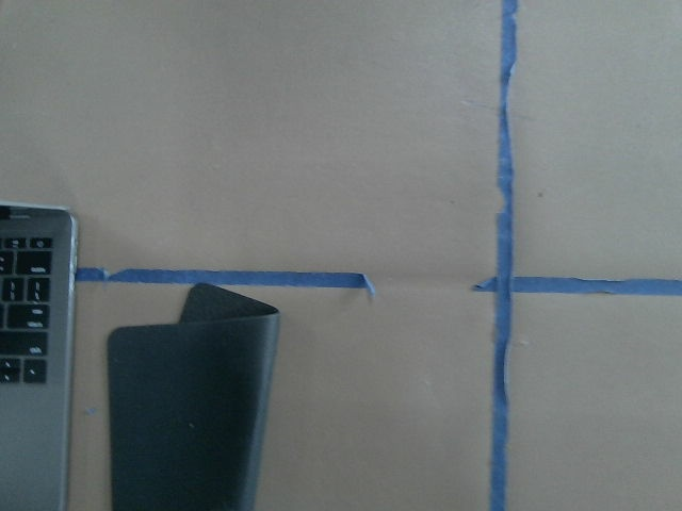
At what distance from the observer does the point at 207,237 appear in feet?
1.099

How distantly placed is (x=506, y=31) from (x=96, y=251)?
0.314 m

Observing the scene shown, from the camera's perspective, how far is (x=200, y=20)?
0.345m

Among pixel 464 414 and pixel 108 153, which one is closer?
pixel 464 414

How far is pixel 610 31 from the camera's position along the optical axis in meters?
0.314

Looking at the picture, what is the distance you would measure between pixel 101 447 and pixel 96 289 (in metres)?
0.109

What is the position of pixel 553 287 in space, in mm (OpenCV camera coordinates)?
(133, 21, 309)

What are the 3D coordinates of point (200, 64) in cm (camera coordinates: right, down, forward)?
(-9.8, -13.2, 34.3)

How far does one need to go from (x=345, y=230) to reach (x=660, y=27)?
0.237 meters

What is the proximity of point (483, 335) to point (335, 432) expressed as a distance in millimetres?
114

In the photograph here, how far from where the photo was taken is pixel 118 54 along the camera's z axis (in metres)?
0.350

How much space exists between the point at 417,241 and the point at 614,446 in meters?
0.174

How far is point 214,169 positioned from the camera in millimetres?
337

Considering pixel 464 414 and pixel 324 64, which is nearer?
pixel 464 414

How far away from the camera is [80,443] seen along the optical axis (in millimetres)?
337

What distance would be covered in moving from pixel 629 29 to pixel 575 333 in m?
0.197

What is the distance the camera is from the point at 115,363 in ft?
1.103

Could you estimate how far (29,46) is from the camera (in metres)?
0.358

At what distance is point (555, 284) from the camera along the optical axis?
30.9cm

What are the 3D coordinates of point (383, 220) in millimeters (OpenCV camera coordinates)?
(27, -22, 323)

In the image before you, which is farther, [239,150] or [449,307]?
[239,150]
